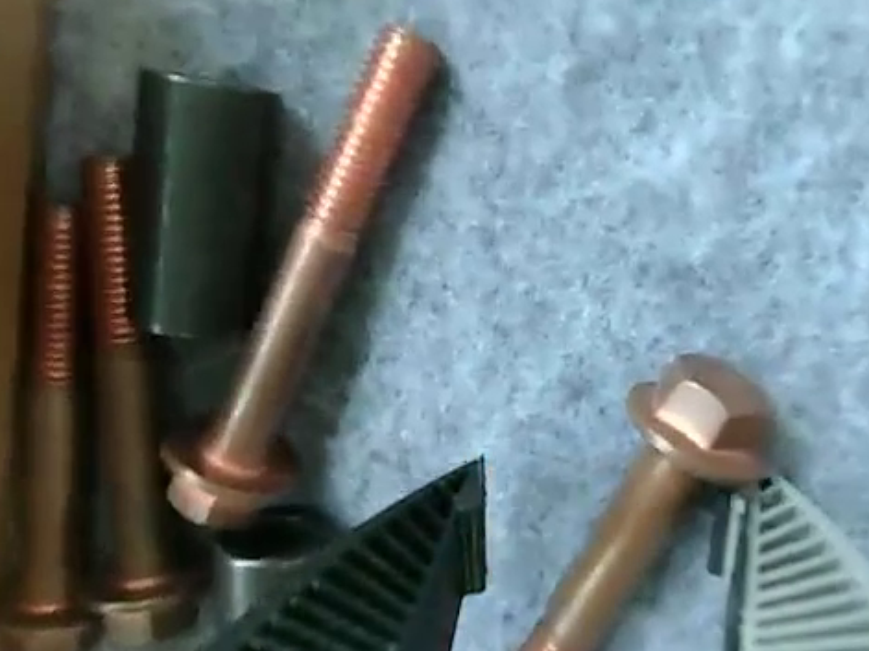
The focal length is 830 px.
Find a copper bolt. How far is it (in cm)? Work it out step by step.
Position in the image: (237, 465)
Edge pixels: (197, 522), (440, 56)
Span in pixels = √((440 − 197)² + (522 − 56)²) = 526 px
True span ≈ 7.1 cm
Depth = focal length × true span ÷ span in pixels = 830 × 7.1 ÷ 526 = 11.2 cm
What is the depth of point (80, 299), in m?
0.122
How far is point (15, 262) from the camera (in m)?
0.120
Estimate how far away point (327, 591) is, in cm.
9.6
